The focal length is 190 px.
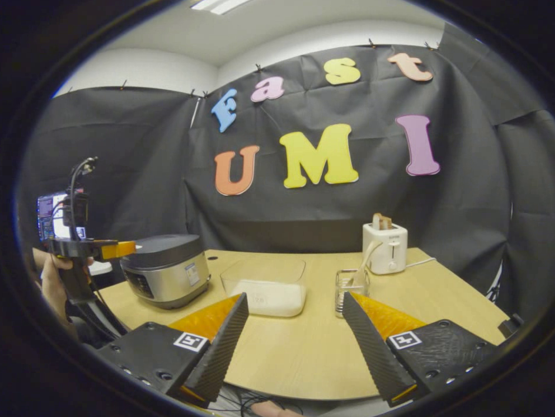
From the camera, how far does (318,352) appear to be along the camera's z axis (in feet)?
0.787

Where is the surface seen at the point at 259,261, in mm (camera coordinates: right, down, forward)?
(-81, 266, 838)

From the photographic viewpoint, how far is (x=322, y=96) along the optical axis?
2.759 ft

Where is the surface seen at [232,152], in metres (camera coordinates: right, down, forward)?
(-0.270, -0.386, 1.106)

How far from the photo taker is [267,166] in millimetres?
991

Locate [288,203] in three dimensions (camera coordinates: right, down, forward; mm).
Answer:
(54, -28, 935)

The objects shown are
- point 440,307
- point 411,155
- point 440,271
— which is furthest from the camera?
point 411,155

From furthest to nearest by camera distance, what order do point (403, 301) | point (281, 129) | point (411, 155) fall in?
point (281, 129)
point (411, 155)
point (403, 301)

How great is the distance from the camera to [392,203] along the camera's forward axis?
0.711 m

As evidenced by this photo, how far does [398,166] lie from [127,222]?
146.6 centimetres

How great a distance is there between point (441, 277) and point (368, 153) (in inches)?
24.49

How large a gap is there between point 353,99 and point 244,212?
2.906 feet

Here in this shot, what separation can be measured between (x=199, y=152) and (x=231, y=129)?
285mm

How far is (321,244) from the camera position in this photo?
87.9 cm

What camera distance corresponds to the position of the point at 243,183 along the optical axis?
106.1cm

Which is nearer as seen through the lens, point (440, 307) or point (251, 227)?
point (440, 307)

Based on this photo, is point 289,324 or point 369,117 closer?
point 289,324

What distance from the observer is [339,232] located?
831 mm

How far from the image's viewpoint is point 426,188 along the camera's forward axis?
2.060 feet

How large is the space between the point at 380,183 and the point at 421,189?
7.34 inches

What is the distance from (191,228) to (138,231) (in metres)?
0.394

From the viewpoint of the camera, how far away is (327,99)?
828 millimetres

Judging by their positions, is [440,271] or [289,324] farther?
[440,271]
